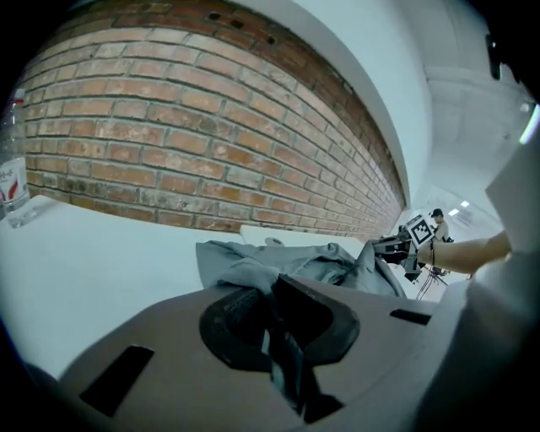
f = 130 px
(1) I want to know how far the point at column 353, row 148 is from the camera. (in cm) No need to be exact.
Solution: approx. 53 cm
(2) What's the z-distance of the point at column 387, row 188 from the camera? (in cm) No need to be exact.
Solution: approx. 94 cm
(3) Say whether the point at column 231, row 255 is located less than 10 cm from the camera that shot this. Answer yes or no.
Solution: no
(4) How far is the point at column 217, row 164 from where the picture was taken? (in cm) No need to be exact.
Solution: approx. 34 cm
